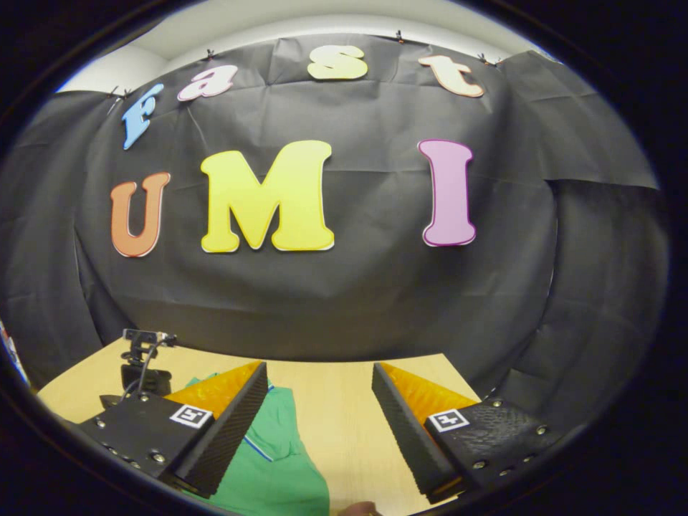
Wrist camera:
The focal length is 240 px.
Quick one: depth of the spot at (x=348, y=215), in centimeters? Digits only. 52.7
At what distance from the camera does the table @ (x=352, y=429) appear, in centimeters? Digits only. 32.1
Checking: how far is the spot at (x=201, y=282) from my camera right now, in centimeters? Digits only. 52.4
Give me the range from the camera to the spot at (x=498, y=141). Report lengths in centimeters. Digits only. 51.3
